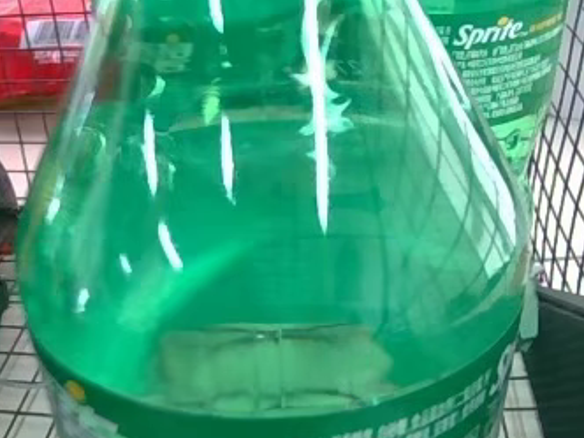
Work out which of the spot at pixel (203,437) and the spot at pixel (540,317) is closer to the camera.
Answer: the spot at pixel (203,437)
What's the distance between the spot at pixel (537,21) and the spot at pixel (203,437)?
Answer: roughly 15.2 centimetres
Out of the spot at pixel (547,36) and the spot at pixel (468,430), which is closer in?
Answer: the spot at pixel (468,430)
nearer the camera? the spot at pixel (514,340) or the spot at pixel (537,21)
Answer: the spot at pixel (514,340)
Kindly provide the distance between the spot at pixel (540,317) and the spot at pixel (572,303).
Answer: roughly 0.5 centimetres
